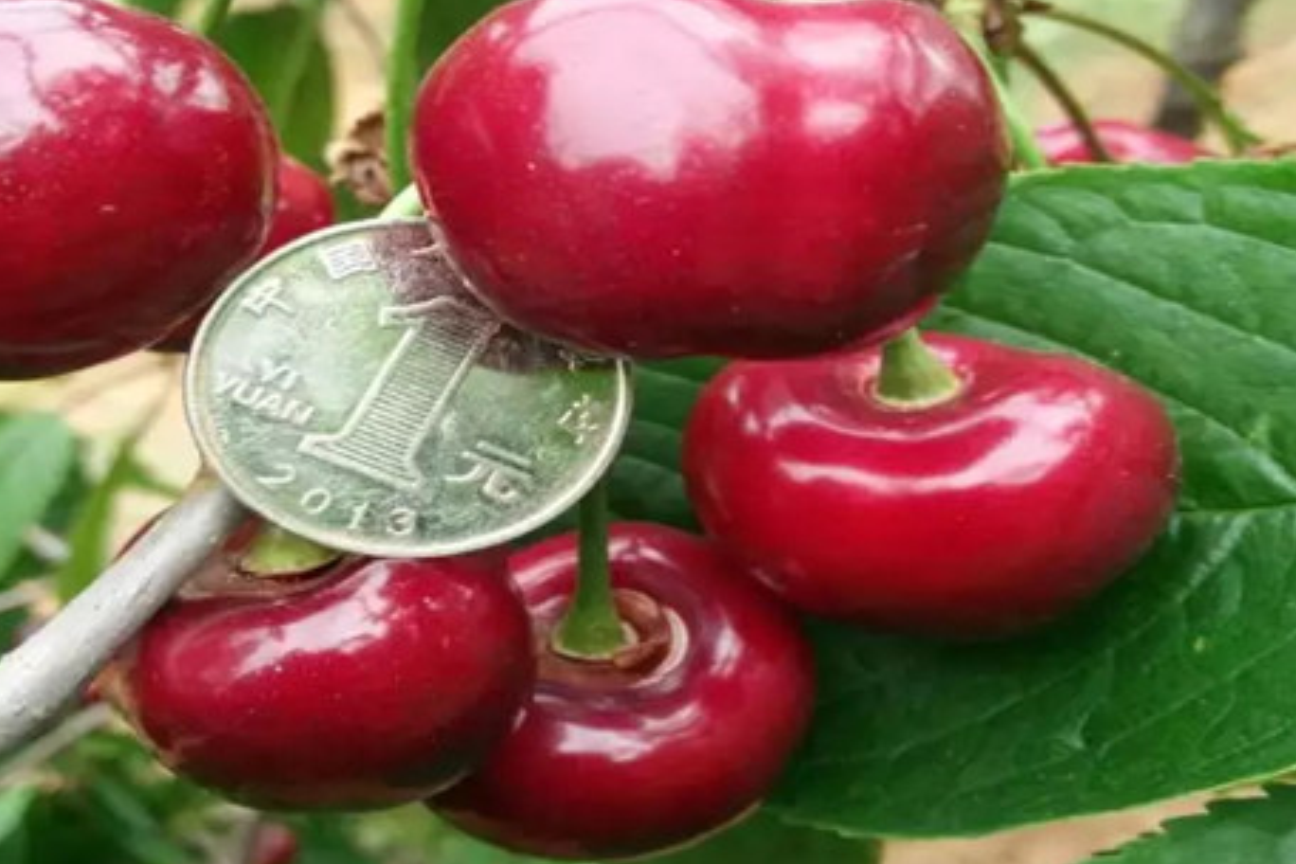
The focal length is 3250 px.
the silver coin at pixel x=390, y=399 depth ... 7.4 inches
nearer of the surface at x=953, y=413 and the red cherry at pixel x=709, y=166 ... the red cherry at pixel x=709, y=166
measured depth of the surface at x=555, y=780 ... 8.0 inches
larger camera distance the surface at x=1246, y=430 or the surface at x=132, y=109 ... the surface at x=1246, y=430
